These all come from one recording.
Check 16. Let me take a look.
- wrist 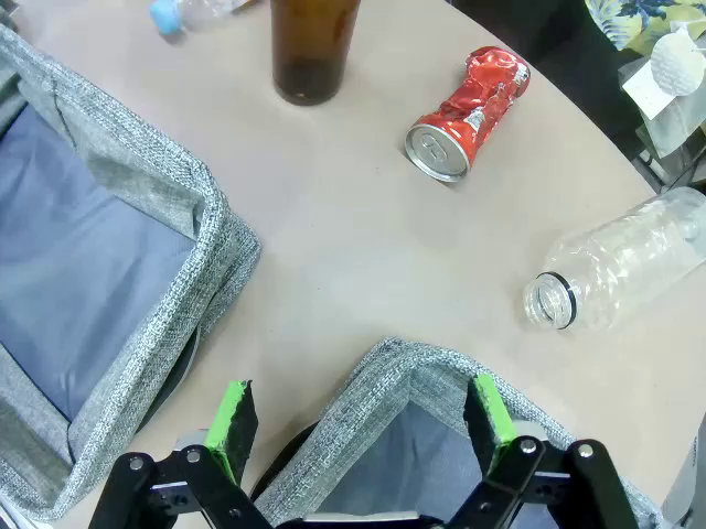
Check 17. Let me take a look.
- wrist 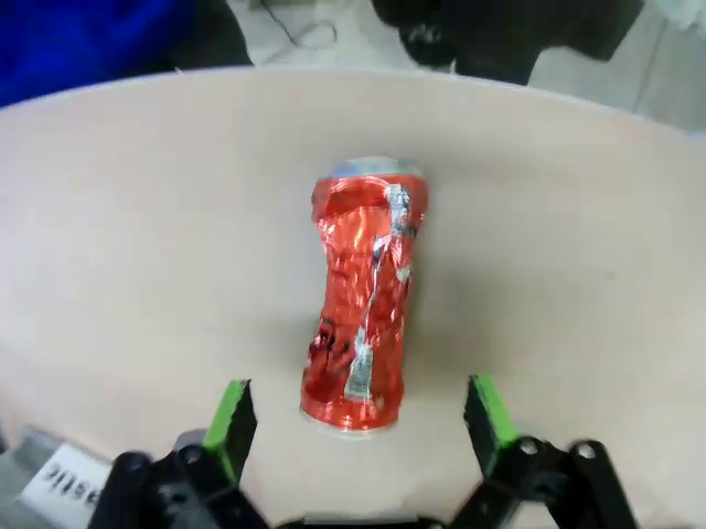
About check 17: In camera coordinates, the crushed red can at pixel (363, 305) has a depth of 180 mm.
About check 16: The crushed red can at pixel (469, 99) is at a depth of 272 mm.
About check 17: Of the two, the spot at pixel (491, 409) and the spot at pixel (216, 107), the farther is the spot at pixel (216, 107).
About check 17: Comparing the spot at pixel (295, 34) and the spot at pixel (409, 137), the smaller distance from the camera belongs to the spot at pixel (409, 137).
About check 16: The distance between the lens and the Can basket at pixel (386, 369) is 179 mm.
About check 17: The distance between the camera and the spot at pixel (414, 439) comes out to 223 mm.
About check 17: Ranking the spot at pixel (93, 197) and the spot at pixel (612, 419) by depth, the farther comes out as the spot at pixel (93, 197).
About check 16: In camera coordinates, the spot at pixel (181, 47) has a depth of 281 mm.
